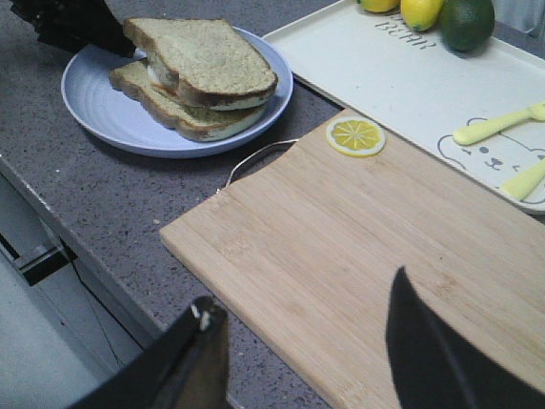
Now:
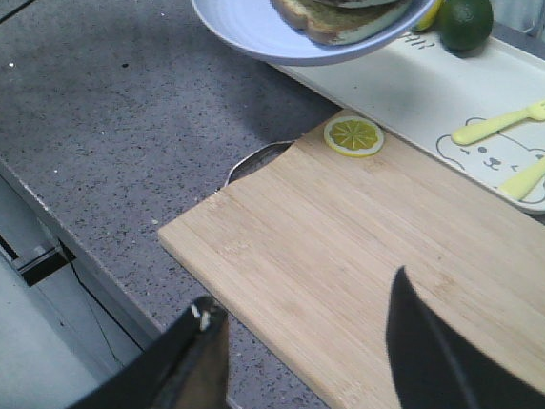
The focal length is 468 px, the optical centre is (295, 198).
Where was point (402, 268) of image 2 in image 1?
[402, 268]
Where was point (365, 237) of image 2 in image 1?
[366, 237]
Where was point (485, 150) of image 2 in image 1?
[486, 150]
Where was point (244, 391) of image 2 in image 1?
[246, 390]
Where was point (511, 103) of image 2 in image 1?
[512, 103]
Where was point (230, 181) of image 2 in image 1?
[231, 181]
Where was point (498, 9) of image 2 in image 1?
[500, 9]
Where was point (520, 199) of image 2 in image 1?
[522, 199]
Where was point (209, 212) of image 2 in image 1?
[210, 211]
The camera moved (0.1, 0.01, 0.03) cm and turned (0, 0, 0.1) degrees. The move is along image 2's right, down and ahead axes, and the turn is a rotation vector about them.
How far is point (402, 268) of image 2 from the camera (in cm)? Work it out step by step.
In image 1: (402, 268)
Lens distortion: small
Without the rotation = (402, 268) rotated by (0, 0, -0.1) degrees = (402, 268)
Parallax in x = 402 - 402 = 0 px, too small to triangulate
Estimated depth ≈ 35.6 cm
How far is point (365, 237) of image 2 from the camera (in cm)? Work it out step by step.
In image 1: (366, 237)
Lens distortion: small
Without the rotation = (366, 237) rotated by (0, 0, -0.1) degrees = (366, 237)
Parallax in x = 366 - 365 = 1 px, too small to triangulate
Estimated depth ≈ 37.6 cm
